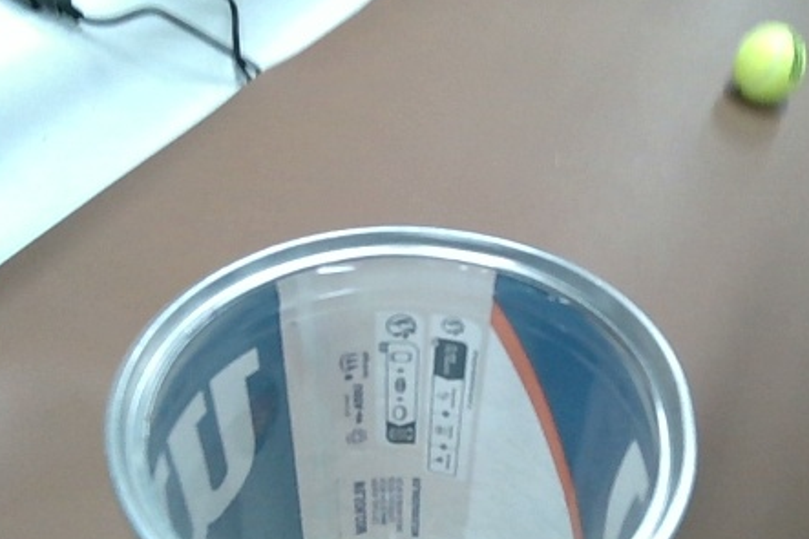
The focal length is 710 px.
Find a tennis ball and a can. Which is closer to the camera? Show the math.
Tennis ball: at (769, 55), depth: about 68.5 cm
Can: at (400, 448), depth: about 17.1 cm
Comparison: 17.1 < 68.5
Closer: can
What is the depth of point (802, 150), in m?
0.692
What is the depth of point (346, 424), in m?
0.165
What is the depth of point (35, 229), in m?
0.517
